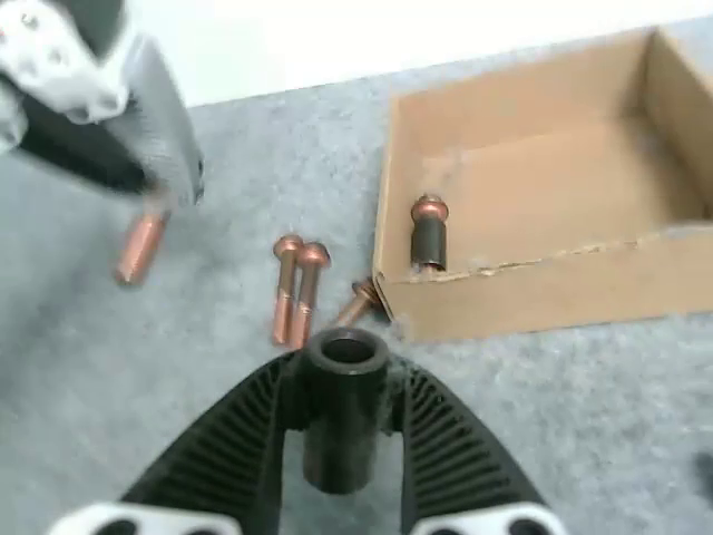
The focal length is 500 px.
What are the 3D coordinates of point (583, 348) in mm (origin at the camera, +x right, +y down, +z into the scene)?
(90, 34, 213)

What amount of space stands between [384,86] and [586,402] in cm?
33.4

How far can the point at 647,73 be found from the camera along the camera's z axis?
287mm

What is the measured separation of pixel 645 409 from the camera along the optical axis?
0.19 meters

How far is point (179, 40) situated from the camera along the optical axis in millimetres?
496

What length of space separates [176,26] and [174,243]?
248 mm

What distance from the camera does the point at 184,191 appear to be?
192mm

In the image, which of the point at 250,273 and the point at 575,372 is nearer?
the point at 575,372

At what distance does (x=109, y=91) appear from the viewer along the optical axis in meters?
0.14

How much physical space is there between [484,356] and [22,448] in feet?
0.80

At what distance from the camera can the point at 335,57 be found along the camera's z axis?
467mm

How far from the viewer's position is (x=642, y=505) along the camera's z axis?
0.17m

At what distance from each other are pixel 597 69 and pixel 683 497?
22.9cm

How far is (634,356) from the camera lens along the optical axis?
0.20m

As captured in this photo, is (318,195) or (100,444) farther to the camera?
(318,195)

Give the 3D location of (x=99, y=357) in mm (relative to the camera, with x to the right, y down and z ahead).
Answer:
(-160, 53, 299)

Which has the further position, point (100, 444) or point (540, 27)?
point (540, 27)

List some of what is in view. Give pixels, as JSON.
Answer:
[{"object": "black sleeve", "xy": [347, 362]}]
